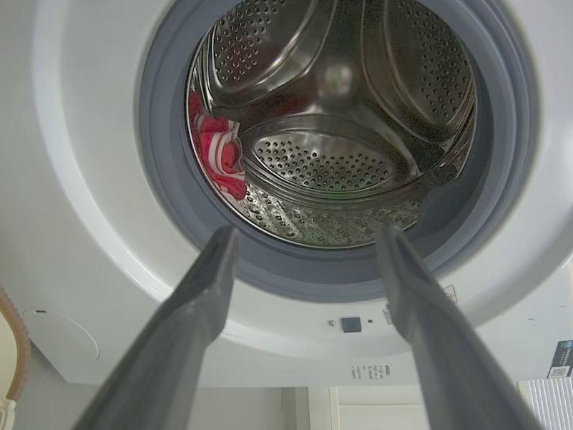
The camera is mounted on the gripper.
Of pixel column 332, row 360 and the washing machine near column 73, row 182, the one farther from the camera is pixel column 332, row 360.
The distance from the camera to pixel column 407, row 59 is 23.4 in.
Of pixel column 15, row 323 and pixel column 179, row 42, the lower depth value goes to pixel column 179, row 42.
distance from the washing machine near column 73, row 182 to pixel column 332, row 360 is roughly 13.5 in
The depth of pixel column 164, row 51 is 11.5 in.
Pixel column 25, row 122 appears at a camera distance of 12.8 in.
The camera is separated from pixel column 133, row 102 by 12.6 in.
